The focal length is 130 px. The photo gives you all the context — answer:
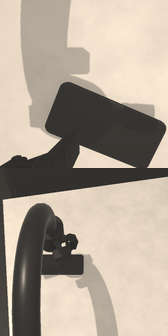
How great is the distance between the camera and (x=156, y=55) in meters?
0.15

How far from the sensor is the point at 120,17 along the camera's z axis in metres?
0.16

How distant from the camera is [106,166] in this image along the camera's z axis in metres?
0.17

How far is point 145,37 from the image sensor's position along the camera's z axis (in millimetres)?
153

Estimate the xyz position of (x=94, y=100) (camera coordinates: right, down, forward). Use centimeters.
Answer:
(1.3, 2.0, 16.1)

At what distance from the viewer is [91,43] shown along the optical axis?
167mm

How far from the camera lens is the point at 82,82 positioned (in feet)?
0.56

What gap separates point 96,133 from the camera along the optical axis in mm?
163

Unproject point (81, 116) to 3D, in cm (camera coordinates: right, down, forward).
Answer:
(-0.1, 4.0, 16.6)

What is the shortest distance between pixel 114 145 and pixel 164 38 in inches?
5.66

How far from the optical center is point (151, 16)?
0.15 metres

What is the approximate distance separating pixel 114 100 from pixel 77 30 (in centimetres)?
9.4

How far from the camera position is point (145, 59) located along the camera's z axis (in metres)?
0.15

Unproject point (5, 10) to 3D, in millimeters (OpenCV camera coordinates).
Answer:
(-86, -84, 186)
